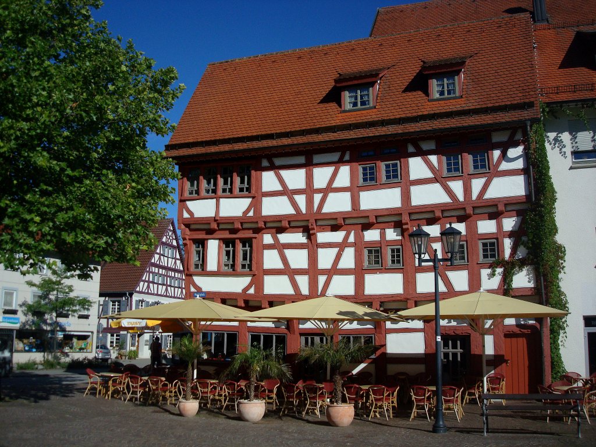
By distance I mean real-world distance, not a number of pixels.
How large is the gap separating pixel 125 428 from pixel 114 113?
7.76 meters

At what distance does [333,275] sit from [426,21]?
1405cm

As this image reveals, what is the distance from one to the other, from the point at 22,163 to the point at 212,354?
940 cm

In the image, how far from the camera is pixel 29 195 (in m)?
13.8

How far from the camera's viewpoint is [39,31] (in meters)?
15.8

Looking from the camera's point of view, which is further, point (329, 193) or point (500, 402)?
point (329, 193)

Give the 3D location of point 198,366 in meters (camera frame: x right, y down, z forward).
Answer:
(-3.31, 4.77, 20.84)

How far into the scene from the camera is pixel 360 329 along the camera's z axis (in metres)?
19.1

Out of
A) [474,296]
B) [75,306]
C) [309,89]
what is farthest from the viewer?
[75,306]

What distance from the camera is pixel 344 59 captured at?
23359mm

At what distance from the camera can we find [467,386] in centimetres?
1681

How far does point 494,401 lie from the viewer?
16891 mm

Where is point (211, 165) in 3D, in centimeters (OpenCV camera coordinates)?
(-300, -203, 2167)

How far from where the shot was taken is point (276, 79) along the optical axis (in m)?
23.8

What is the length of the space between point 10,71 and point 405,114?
1137cm

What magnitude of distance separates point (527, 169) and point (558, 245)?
236 cm

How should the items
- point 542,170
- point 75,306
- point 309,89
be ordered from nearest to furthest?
1. point 542,170
2. point 309,89
3. point 75,306

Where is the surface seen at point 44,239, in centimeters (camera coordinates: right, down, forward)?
(-569, 36, 1401)

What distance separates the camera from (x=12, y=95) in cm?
1395

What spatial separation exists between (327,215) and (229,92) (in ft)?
24.1

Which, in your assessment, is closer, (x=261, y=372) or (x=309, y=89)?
(x=261, y=372)

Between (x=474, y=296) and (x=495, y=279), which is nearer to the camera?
(x=474, y=296)

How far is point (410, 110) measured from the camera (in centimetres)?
1983
